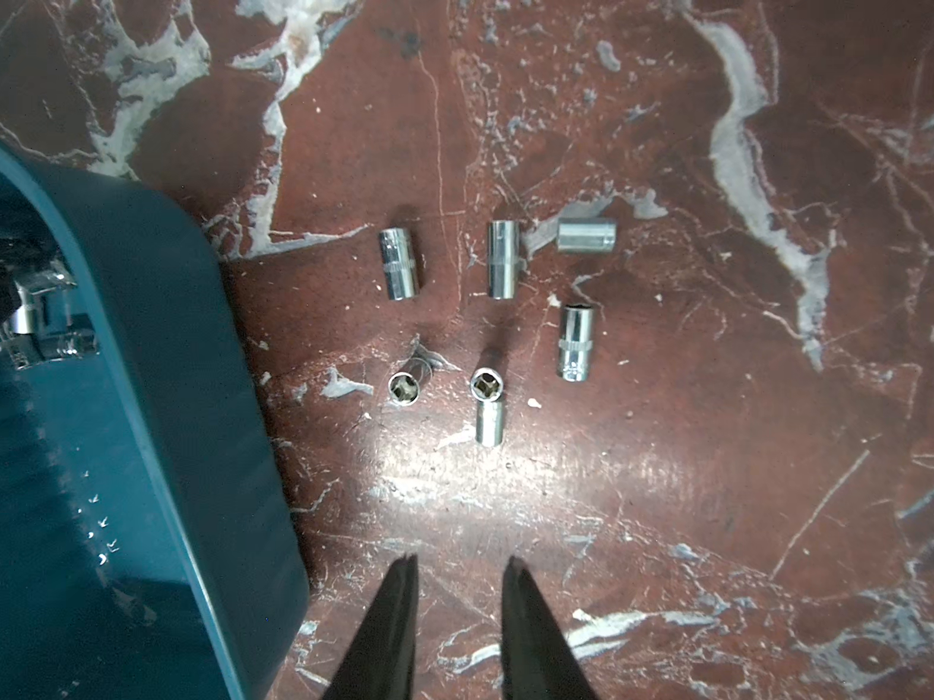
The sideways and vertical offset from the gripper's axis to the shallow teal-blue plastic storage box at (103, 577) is 8 inches to the left and 5 inches down.
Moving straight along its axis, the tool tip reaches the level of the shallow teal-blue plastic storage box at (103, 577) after 4 inches.
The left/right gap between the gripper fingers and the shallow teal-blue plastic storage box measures 8 inches to the left.
